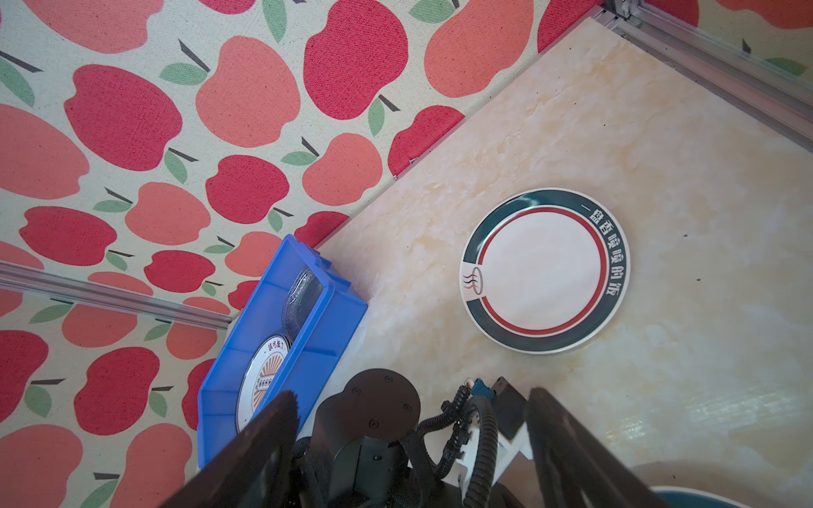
**Question:** Judging by the photo, is the blue plastic bin at (326, 334) more to the left or more to the right than the green-rimmed plate at (546, 255)? Return JSON.
**Answer:** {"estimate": "left"}

**Question:** In the frame, which way do you look from the blue plastic bin at (326, 334) to find the green-rimmed plate at (546, 255): down or up? Return JSON.
**Answer:** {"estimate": "up"}

**Question:** Suppose the fingers open to 30cm. Is the green-rimmed plate at (546, 255) too wide to slip between them? Return JSON.
**Answer:** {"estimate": false}

